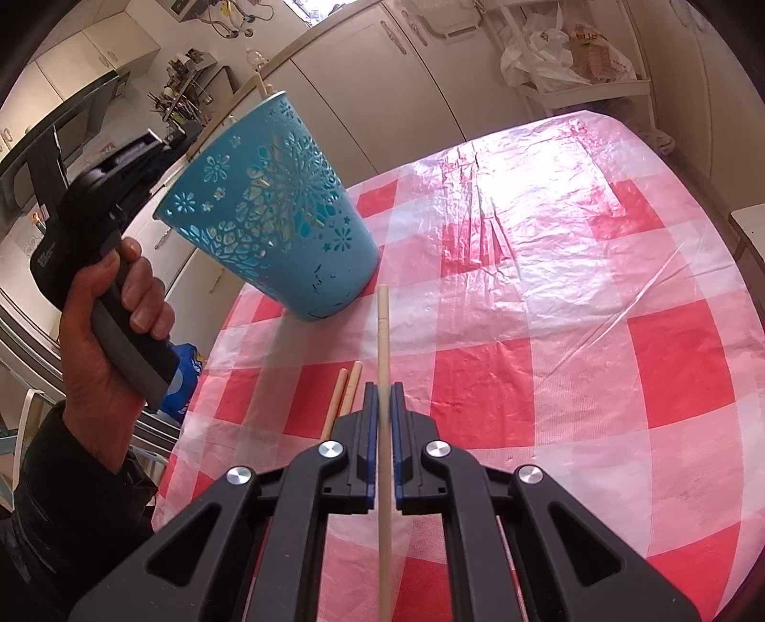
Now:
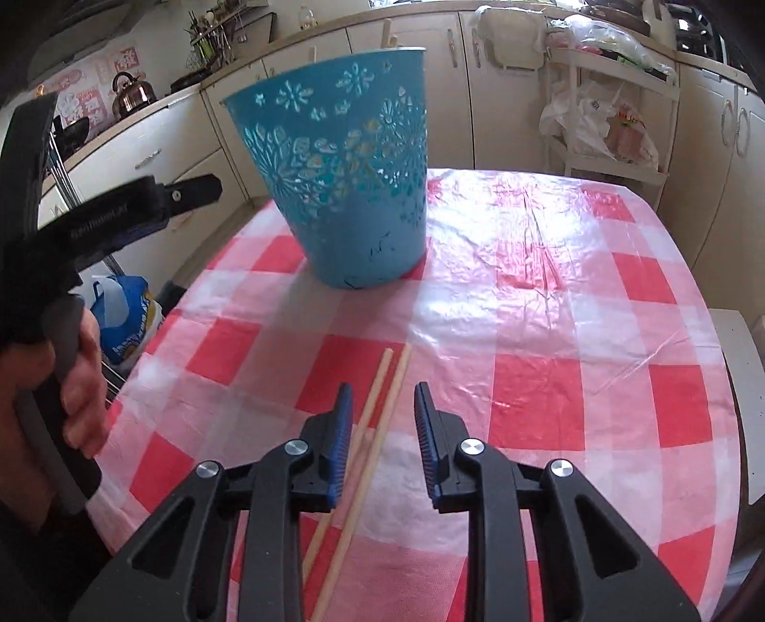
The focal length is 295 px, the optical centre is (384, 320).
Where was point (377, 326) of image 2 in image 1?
[336, 349]
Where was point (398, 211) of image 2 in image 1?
[318, 245]
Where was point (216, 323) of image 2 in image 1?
[231, 375]
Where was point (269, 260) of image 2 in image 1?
[263, 310]
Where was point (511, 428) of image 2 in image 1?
[450, 428]
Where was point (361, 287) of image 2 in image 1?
[326, 315]
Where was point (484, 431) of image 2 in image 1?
hidden
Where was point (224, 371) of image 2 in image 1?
[238, 413]
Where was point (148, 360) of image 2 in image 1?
[190, 416]
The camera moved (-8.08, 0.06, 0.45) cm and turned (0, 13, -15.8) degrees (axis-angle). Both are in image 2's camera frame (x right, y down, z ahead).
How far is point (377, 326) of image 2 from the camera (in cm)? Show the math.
Match in image 1: (336, 349)
Lens distortion: small
With the camera's turn undone = (336, 349) rotated by (0, -13, 15.8) degrees = (258, 326)
Parallax in x = 258 - 377 = -119 px
Pixels from centre = 258 - 384 = -126 px
Depth = (focal length * move right - pixels from centre * move ahead) / parallax = (295 * (-8.08) - (-126) * 0.45) / (-119) = (-2383.6 - (-56.7)) / (-119) = -2326.9 / (-119) = 19.6 cm
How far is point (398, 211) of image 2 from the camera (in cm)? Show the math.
Match in image 1: (318, 245)
Lens distortion: small
With the camera's turn undone = (318, 245) rotated by (0, -13, 15.8) degrees = (269, 214)
Parallax in x = 269 - 398 = -129 px
Pixels from centre = 269 - 384 = -115 px
Depth = (focal length * move right - pixels from centre * move ahead) / parallax = (295 * (-8.08) - (-115) * 0.45) / (-129) = (-2383.6 - (-51.75)) / (-129) = -2331.85 / (-129) = 18.1 cm
